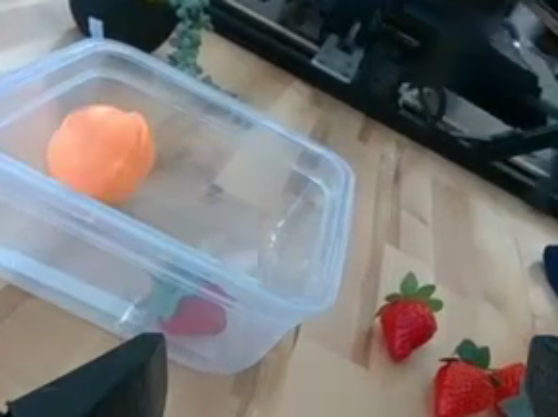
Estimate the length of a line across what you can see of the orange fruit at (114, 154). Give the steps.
Actual span ≈ 5.2 cm
Endpoints: (56, 131), (151, 169)
Span in pixels = √((151 - 56)² + (169 - 131)²) = 102 px
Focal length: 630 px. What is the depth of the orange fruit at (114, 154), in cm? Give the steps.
Depth = focal length × actual span / span in pixels = 630 × 5.2 / 102 = 32.1 cm
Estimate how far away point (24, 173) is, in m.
0.222
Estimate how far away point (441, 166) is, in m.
0.684
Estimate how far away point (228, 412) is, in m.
0.270
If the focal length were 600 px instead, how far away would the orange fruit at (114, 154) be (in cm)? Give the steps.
Depth = focal length × actual span / span in pixels = 600 × 5.2 / 102 = 30.6 cm
